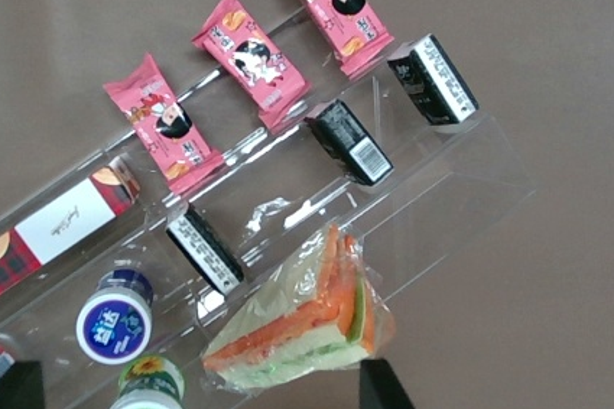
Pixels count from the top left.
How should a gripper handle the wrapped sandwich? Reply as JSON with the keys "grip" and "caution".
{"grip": "gentle, with light and even pressure", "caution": "avoid squashing the soft bread or tearing the wrapper"}
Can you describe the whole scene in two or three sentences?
Several packaged items are laid out in rows on a brownish-grey surface, with a transparent divided holder among them. There are pink packets, small black boxes with white barcode labels, a red and white box, two round containers and a wrapped sandwich. Dark gripper parts show at the bottom edge.
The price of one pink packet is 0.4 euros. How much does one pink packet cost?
0.4 euros
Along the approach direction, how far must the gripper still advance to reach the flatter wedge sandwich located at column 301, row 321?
193 mm.
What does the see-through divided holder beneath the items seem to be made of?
It seems to be made of clear plastic.
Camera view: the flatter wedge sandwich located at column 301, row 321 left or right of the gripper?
Right.
